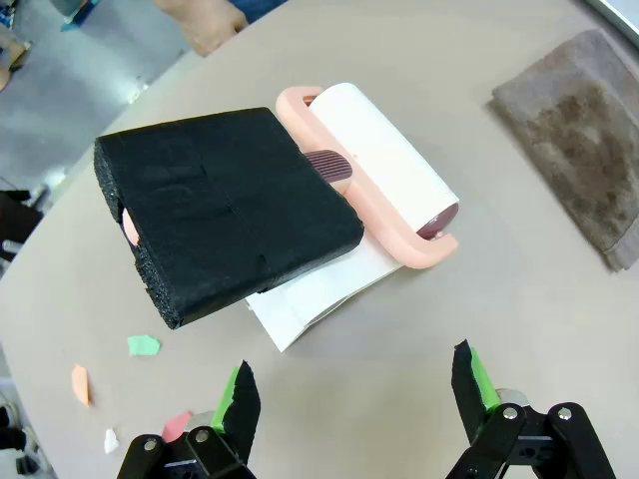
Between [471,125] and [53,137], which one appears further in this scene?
[53,137]

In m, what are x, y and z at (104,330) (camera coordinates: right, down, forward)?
(-0.187, 0.075, 0.272)

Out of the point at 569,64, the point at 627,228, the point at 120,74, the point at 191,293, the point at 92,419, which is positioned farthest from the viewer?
the point at 120,74

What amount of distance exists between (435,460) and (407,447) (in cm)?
2.3

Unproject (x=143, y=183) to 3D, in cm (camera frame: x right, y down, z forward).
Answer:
(-6.1, -2.1, 11.4)

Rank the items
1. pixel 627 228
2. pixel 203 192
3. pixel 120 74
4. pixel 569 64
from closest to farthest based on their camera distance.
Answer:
1. pixel 203 192
2. pixel 627 228
3. pixel 569 64
4. pixel 120 74

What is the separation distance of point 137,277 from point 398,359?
21.3 centimetres

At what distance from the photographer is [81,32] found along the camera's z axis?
5.242ft

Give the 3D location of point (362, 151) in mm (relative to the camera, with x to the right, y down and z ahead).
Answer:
(24, -51, 191)

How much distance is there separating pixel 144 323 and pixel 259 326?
0.101m

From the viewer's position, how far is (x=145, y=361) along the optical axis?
0.260m

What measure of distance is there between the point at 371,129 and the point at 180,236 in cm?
12.7

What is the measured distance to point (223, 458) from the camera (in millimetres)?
78

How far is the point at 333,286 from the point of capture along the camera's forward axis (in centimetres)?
16.8

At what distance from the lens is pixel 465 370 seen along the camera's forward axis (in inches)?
4.31

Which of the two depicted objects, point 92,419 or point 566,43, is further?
point 92,419

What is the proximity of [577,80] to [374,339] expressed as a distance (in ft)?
0.842

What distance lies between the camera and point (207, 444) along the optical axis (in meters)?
0.082

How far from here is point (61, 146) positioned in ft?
6.000

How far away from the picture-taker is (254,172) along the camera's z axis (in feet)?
0.456

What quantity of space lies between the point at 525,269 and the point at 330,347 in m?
0.143

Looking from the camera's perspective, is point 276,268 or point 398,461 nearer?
point 276,268

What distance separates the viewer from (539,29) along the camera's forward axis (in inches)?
9.47
